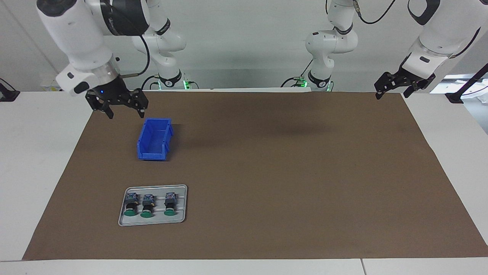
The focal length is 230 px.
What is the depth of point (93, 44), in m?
0.47
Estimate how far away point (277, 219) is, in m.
0.86
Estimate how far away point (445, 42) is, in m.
0.53
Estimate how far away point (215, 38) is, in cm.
165.9
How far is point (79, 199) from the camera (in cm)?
89.0
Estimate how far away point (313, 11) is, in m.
1.54
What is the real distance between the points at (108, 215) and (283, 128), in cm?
79.7
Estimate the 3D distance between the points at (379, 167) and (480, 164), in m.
0.46
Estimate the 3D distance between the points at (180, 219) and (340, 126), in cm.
81.7
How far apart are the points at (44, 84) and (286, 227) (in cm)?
212.7
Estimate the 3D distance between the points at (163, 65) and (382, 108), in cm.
113.8
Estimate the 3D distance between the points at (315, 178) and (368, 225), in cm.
24.5
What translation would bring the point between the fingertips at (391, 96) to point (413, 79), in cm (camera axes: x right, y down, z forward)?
-1.6, -2.4, -12.2
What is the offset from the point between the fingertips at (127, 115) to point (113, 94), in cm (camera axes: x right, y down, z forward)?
2.8, -4.3, -12.5
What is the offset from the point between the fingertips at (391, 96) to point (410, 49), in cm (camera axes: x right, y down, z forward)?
-5.8, -8.7, -16.9
